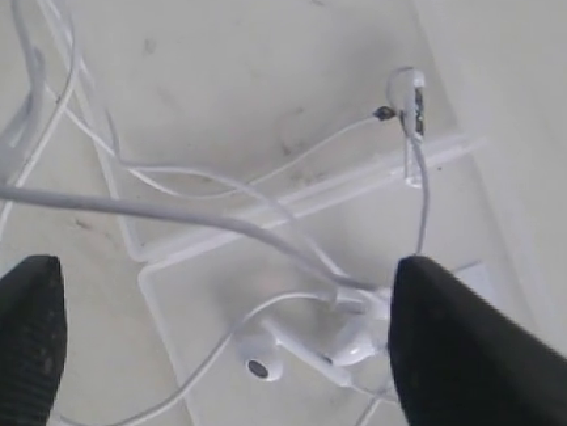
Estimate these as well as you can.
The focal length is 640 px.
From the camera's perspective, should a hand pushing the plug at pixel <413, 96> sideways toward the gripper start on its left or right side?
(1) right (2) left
(1)
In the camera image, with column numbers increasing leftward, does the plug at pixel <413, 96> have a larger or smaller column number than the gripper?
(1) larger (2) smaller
(2)
